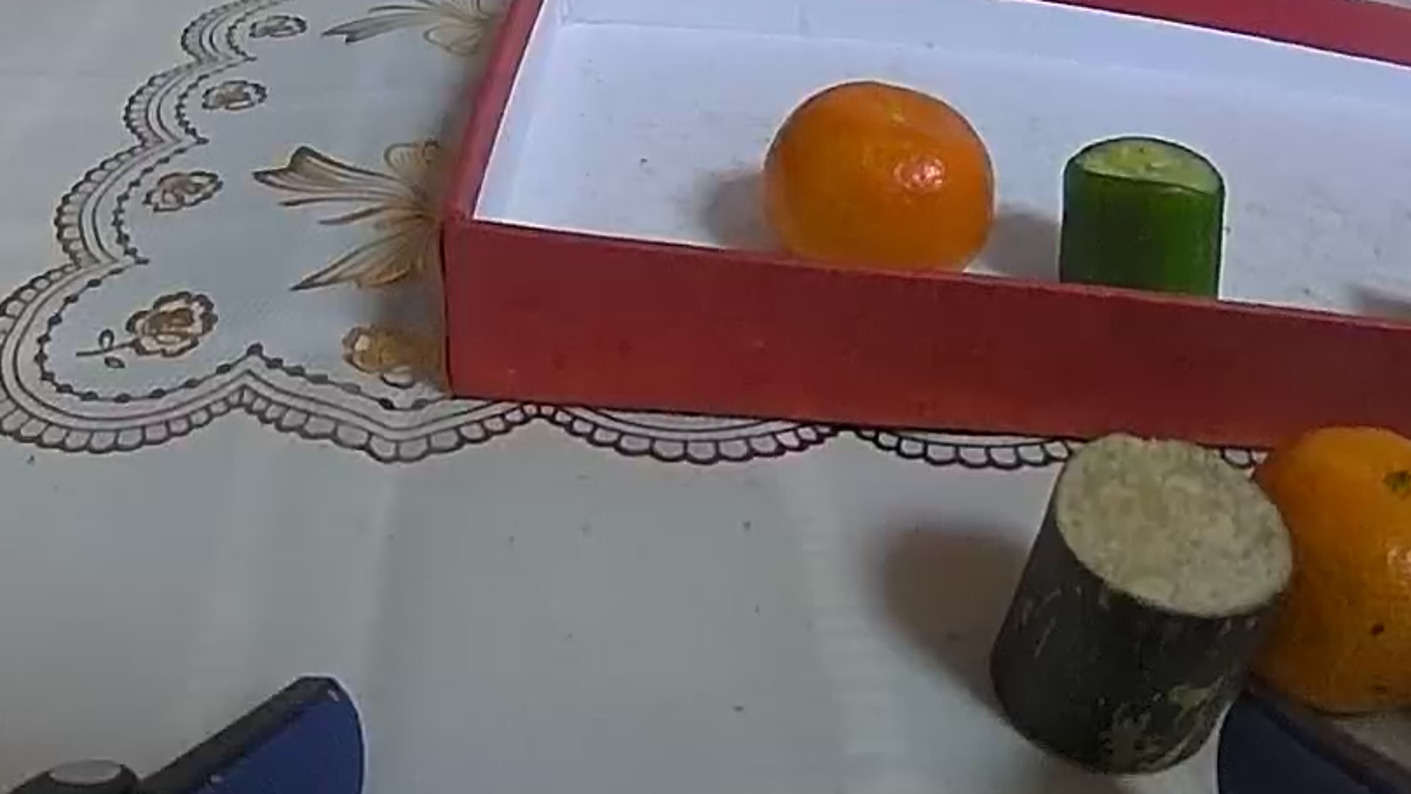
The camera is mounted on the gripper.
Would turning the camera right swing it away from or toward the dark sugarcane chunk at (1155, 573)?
toward

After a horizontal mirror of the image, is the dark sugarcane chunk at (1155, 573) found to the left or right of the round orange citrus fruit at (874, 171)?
left

